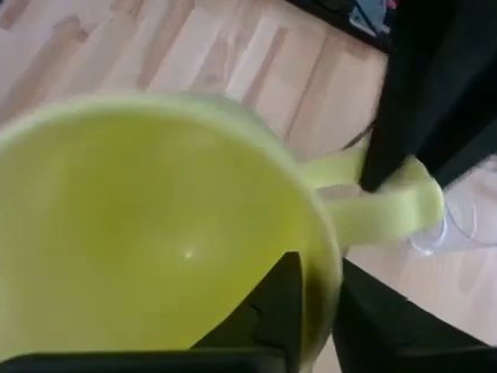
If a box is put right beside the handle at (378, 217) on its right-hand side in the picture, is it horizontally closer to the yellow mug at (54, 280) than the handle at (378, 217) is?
No

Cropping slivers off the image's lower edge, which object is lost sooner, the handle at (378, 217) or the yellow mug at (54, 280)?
The yellow mug

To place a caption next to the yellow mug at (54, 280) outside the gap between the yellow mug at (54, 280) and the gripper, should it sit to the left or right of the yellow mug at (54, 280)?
Left

